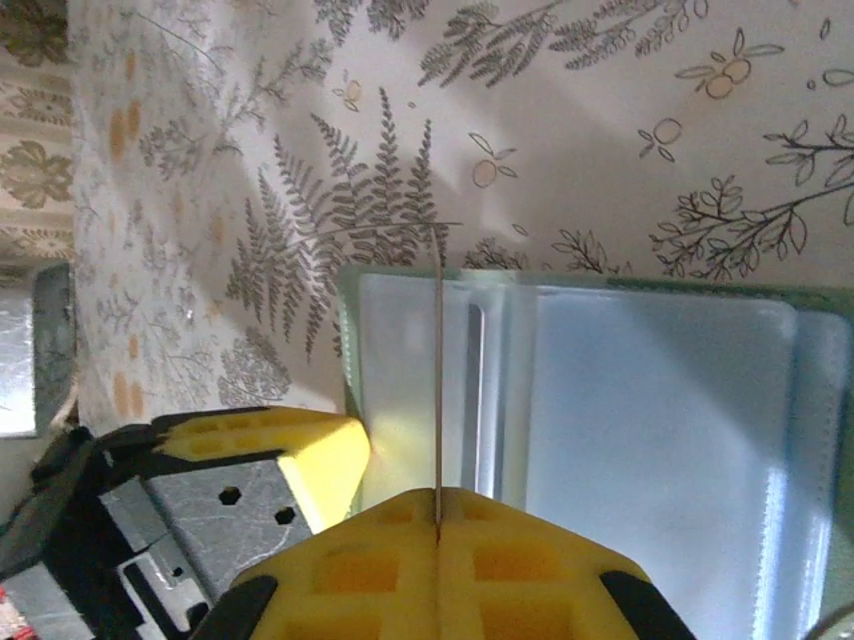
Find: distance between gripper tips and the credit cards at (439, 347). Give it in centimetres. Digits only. 7.4
